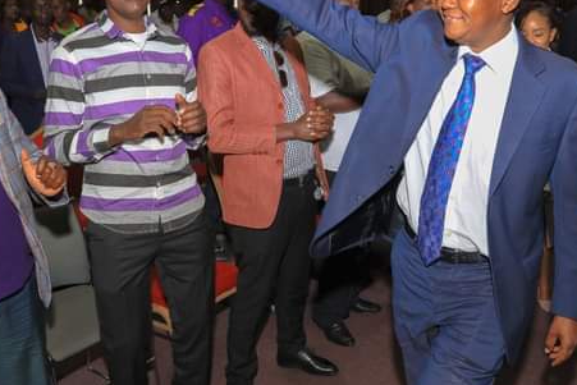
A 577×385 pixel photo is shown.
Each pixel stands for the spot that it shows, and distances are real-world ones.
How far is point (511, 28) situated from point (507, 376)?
2.03 metres

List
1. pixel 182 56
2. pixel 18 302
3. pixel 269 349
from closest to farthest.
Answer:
1. pixel 18 302
2. pixel 182 56
3. pixel 269 349

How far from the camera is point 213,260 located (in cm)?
270

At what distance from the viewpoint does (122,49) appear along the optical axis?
2.37 m

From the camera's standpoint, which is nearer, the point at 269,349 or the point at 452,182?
the point at 452,182

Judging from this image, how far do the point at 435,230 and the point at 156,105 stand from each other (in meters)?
1.05

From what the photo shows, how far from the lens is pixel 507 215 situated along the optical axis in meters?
1.83

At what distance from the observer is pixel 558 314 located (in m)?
1.96

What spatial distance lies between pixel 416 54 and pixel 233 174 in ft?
3.77

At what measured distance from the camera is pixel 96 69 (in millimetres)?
2335

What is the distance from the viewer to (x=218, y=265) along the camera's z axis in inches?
142

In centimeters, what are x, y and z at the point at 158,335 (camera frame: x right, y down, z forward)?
(-75, 82, 382)

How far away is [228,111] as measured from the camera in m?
2.70

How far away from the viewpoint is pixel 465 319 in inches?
78.1

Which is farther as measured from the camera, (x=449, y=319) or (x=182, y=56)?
(x=182, y=56)

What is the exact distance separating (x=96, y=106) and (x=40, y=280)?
2.08 feet

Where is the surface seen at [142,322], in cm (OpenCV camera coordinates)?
(-56, 50, 257)

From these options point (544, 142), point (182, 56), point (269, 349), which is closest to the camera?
point (544, 142)

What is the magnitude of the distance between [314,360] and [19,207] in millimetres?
1827

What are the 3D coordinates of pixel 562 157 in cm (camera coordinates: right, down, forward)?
(79, -10, 183)

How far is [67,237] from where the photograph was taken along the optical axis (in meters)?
2.88

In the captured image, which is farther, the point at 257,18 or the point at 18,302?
the point at 257,18

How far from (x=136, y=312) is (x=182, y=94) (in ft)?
2.80
